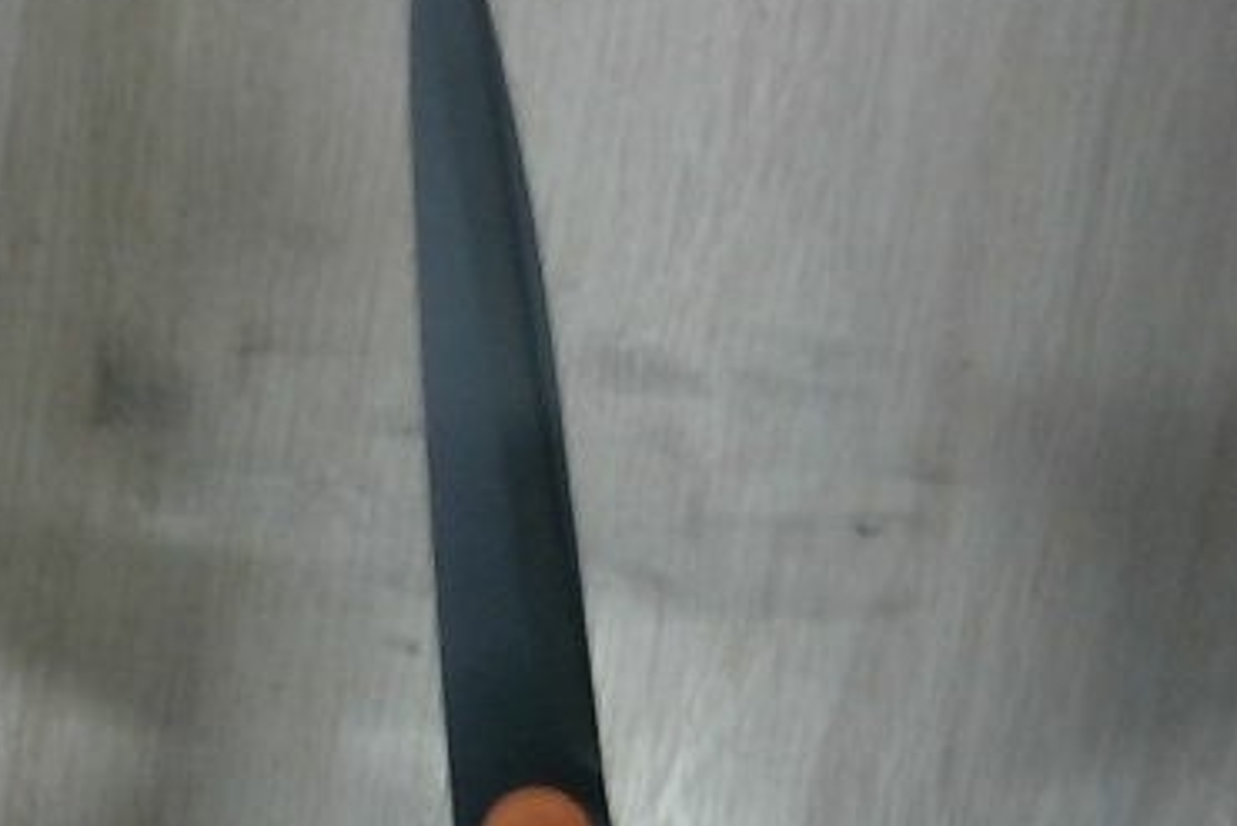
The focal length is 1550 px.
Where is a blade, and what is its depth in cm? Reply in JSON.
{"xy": [516, 677], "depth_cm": 14.0}
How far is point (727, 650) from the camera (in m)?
0.201
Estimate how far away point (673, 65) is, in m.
0.193
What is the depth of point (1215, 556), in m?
0.203
